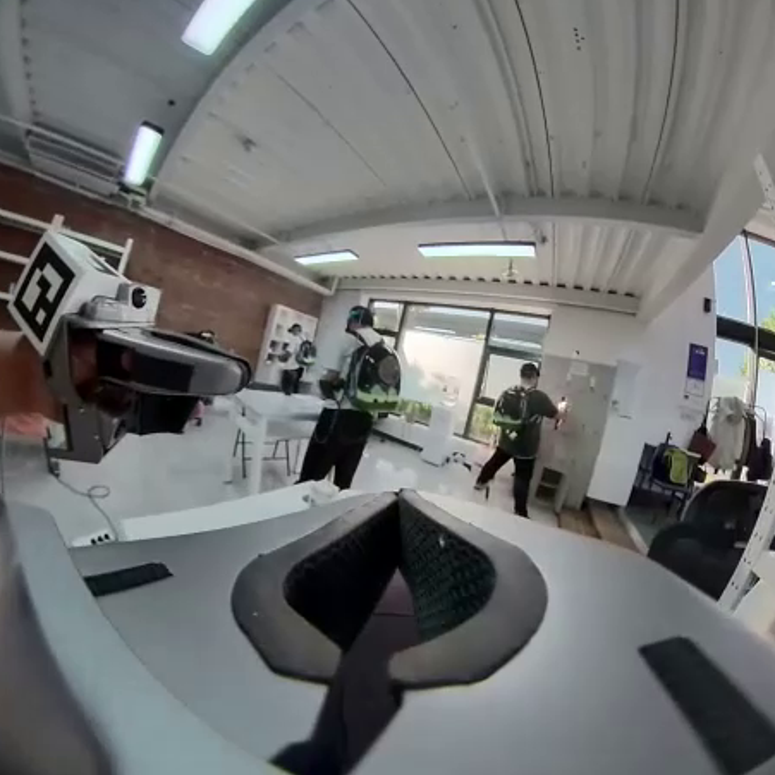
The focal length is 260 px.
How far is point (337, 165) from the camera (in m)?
1.997
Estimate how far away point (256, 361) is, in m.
4.489
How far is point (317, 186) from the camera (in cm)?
235.4
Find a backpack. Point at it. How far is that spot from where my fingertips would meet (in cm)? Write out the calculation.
Where the fingertips would meet: at (382, 493), depth ≈ 10.7 cm
Backpack: at (511, 411), depth ≈ 258.2 cm
Forward = object depth - fingertip depth = 258.2 - 10.7 = 247.5 cm
Right of the fingertips ≈ 117.9 cm
Down from the fingertips ≈ 37.2 cm
Distance = sqrt(forward^2 + right^2 + down^2) = sqrt(247.5^2 + 117.9^2 + 37.2^2) = 276.7 cm
